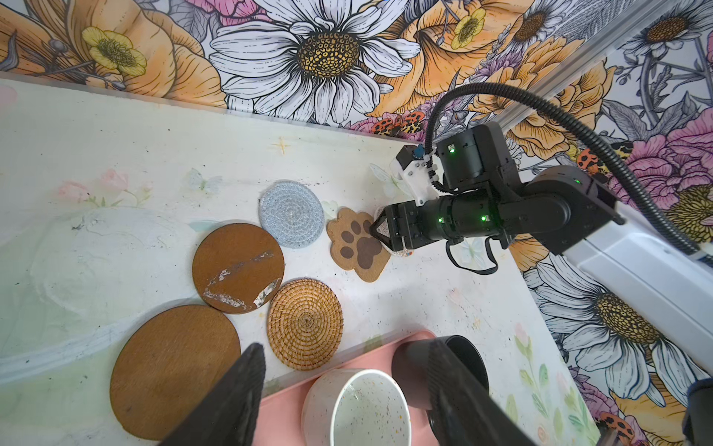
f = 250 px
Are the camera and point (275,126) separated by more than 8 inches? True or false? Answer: true
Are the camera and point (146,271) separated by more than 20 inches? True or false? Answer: false
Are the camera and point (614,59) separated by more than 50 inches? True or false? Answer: false
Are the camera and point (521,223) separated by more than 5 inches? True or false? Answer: true
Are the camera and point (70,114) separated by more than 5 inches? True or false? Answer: true
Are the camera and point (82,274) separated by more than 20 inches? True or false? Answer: false
